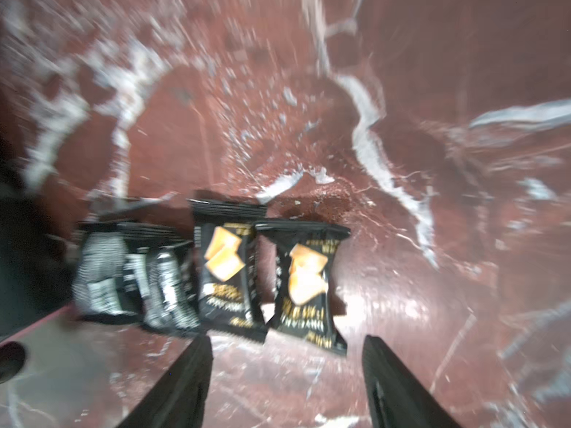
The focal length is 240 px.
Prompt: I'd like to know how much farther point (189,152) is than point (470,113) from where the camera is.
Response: Just about 4.1 centimeters.

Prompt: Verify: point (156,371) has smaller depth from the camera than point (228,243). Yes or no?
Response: no

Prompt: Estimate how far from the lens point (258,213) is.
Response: It's about 15.4 centimeters away.

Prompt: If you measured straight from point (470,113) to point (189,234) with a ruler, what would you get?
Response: Straight line: 18.3 centimeters.

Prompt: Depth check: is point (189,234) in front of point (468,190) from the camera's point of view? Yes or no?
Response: no

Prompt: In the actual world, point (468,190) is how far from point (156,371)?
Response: Close to 26.7 centimeters.

